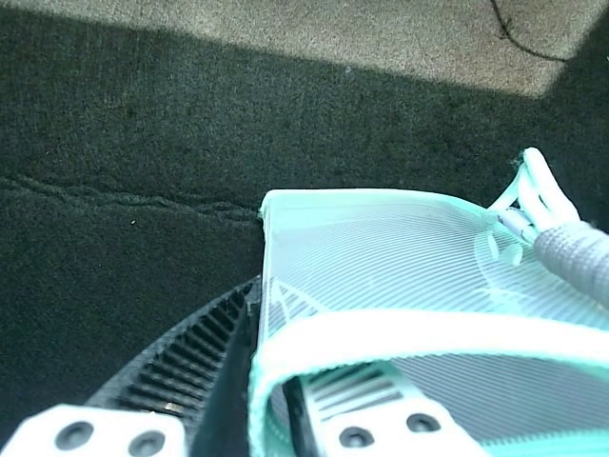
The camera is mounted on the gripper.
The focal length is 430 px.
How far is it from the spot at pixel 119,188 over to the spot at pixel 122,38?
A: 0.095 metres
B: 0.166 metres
A
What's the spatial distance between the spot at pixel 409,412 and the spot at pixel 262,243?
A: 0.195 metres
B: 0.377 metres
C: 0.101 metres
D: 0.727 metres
A
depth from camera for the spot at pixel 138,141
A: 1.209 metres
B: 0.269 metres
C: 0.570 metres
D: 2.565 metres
B
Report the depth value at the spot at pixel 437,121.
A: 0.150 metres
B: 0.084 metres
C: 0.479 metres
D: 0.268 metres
D
